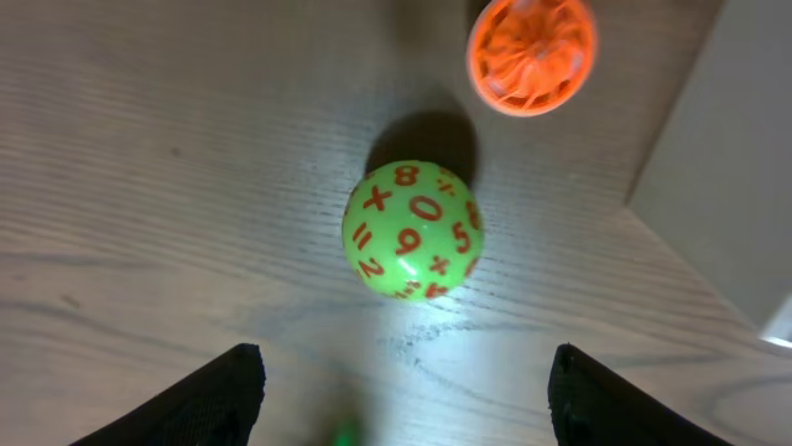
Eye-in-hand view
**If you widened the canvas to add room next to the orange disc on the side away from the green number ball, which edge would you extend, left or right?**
Right

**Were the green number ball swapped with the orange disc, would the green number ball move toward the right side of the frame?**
Yes

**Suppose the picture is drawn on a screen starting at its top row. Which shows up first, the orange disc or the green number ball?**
The orange disc

